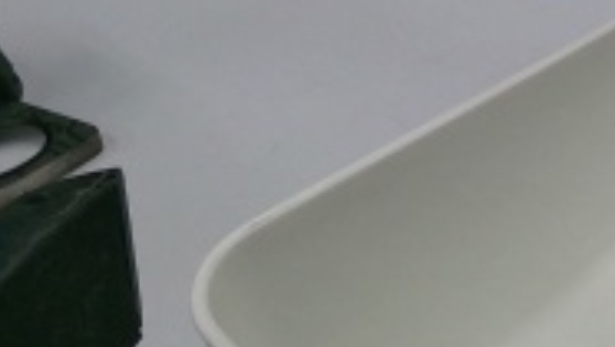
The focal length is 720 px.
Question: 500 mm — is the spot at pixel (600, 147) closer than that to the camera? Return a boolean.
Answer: True

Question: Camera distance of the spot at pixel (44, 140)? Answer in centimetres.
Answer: About 38.9 cm.

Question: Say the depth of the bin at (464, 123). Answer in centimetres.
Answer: About 17.3 cm.

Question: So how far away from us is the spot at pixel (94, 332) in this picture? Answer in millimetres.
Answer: About 85 mm.

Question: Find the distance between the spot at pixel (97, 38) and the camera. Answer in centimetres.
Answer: About 50.0 cm.

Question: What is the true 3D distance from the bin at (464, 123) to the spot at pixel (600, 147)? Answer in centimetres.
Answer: About 7.2 cm.

